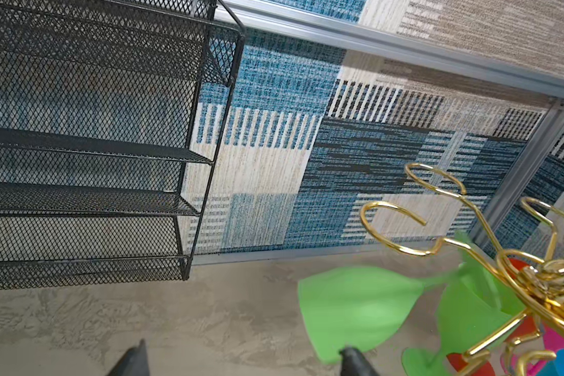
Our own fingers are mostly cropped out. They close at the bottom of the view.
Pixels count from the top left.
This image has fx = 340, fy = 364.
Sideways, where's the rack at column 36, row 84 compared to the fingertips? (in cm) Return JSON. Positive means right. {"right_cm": -24.3}
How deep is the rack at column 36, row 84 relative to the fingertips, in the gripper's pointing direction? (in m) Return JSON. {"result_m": 0.353}
